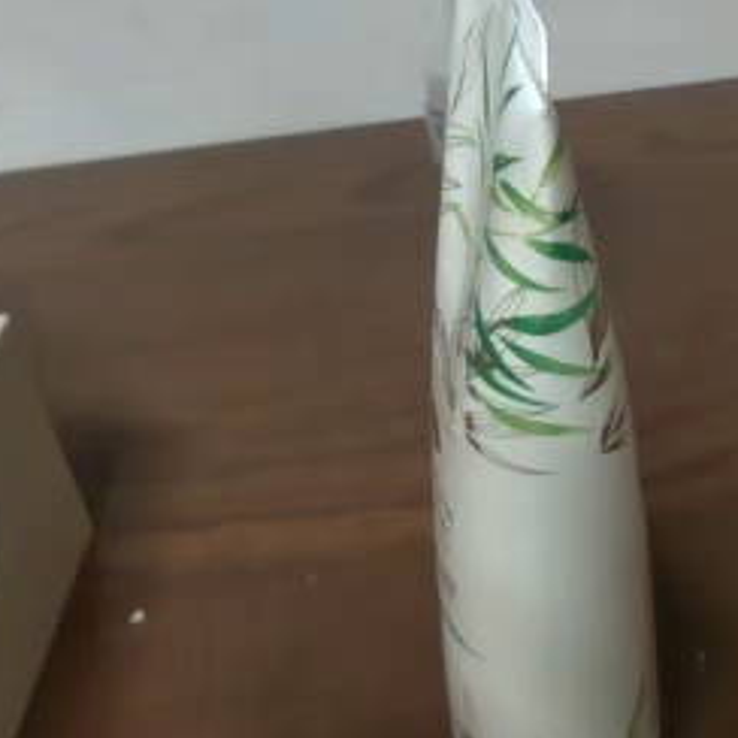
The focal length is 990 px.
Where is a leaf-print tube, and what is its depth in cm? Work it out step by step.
Location: (539, 533)
Opposite edges: (434, 359), (615, 348)
Size in pixels = sqrt((615 - 434)^2 + (359 - 348)^2) = 181 px
True size ≈ 3.2 cm
Distance = focal length * true size / size in pixels = 990 * 3.2 / 181 = 17.5 cm
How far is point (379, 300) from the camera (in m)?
0.44
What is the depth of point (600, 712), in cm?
20.2
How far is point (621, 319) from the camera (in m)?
0.41
